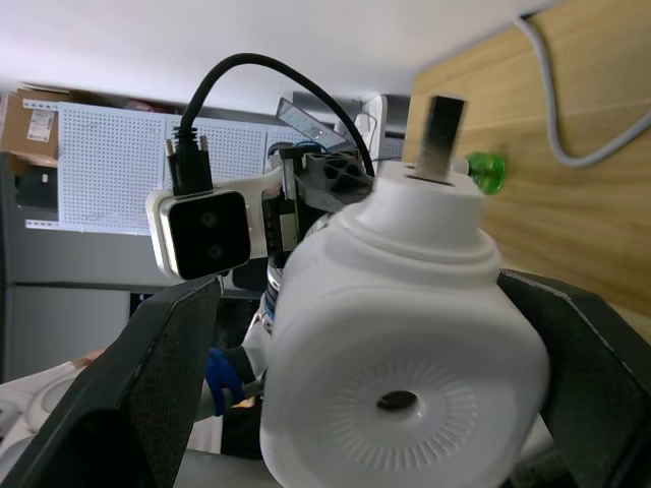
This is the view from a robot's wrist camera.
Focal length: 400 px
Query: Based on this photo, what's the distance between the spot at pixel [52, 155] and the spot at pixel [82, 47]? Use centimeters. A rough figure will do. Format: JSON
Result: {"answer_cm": 72}
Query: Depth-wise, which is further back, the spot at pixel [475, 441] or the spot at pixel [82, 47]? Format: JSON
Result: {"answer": "spot at pixel [82, 47]"}
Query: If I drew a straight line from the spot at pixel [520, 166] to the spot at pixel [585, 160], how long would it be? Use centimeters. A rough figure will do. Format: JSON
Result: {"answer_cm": 8}
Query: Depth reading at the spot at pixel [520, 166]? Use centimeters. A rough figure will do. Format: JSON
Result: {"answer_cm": 39}
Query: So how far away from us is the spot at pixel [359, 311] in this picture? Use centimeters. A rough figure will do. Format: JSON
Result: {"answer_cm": 7}
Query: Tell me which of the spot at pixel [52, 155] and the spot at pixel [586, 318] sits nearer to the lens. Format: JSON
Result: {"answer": "spot at pixel [586, 318]"}
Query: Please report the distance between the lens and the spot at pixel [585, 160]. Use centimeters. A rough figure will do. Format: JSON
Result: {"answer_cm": 31}
